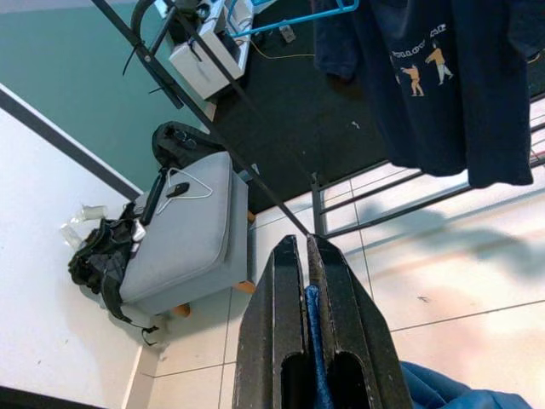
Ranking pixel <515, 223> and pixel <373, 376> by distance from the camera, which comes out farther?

Pixel <515, 223>, it's more distant.

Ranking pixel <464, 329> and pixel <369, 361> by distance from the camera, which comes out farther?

Pixel <464, 329>, it's more distant.

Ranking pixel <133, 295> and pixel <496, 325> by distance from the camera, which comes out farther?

Pixel <133, 295>, it's more distant.

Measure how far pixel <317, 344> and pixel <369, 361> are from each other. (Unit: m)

Around 0.011 m, point to point.

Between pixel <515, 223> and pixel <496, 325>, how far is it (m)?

approx 0.265 m

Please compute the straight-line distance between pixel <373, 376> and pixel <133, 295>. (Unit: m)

About 1.155 m.

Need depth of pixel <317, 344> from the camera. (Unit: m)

Roughly 0.072 m from the viewpoint.

